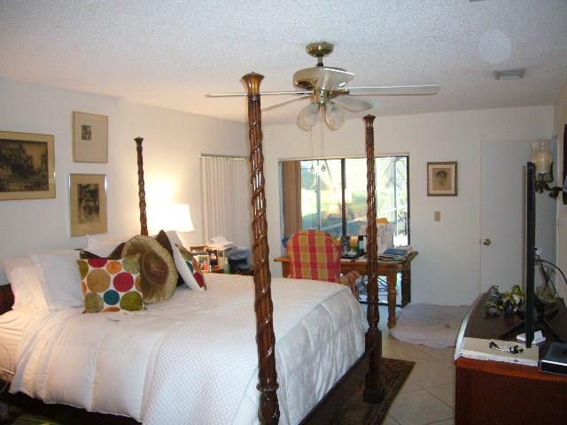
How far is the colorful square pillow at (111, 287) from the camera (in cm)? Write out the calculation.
Endpoints: (81, 284), (140, 284)
True span ≈ 36.8 cm
Apparent span = 140 - 81 = 59 px
Focal length ≈ 460 px
Depth = focal length × true span / apparent span = 460 × 36.8 / 59 = 286.9 cm
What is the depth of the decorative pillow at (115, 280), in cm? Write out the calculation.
Endpoints: (81, 284), (140, 284)
True span ≈ 36.8 cm
Apparent span = 140 - 81 = 59 px
Depth = focal length × true span / apparent span = 460 × 36.8 / 59 = 286.9 cm
